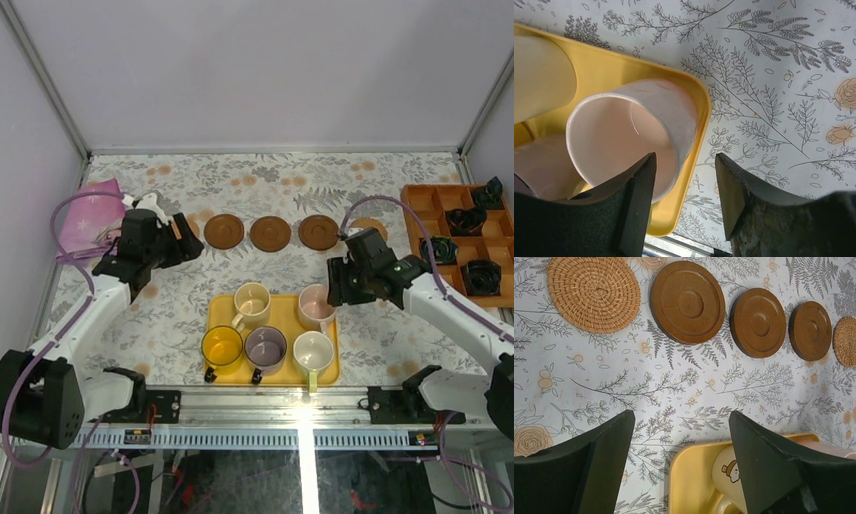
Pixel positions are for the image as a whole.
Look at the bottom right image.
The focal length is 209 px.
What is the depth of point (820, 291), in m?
0.40
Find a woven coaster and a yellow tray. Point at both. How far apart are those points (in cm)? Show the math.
Woven coaster: at (595, 291), depth ≈ 23.2 cm
Yellow tray: at (690, 482), depth ≈ 29.2 cm
Offset across the image ≈ 26.4 cm
Depth offset = 29.2 - 23.2 = 6.0 cm
Total distance = sqrt(offset across the image^2 + depth offset^2) = sqrt(26.4^2 + 6.0^2) = 27.1 cm
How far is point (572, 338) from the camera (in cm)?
22.9
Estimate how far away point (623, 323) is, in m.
0.24
